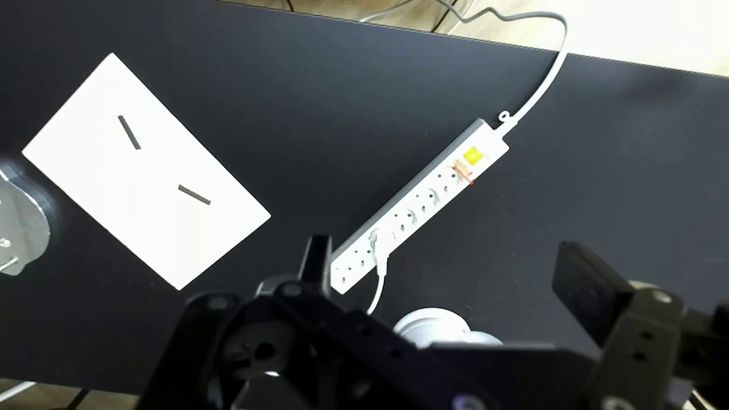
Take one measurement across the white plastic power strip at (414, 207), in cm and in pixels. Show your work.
Real size ≈ 5.7 cm
Opposite edges: (399, 191), (426, 220)
Apparent size = sqrt((426 - 399)^2 + (220 - 191)^2) = 40 px
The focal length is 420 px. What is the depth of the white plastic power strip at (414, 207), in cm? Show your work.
Distance from the camera = focal length * real size / apparent size = 420 * 5.7 / 40 = 59.9 cm
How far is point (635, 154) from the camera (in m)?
0.582
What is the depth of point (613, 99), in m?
0.555
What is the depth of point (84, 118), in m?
0.579
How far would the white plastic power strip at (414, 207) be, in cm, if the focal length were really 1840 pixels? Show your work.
Distance from the camera = focal length * real size / apparent size = 1840 * 5.7 / 40 = 262.2 cm
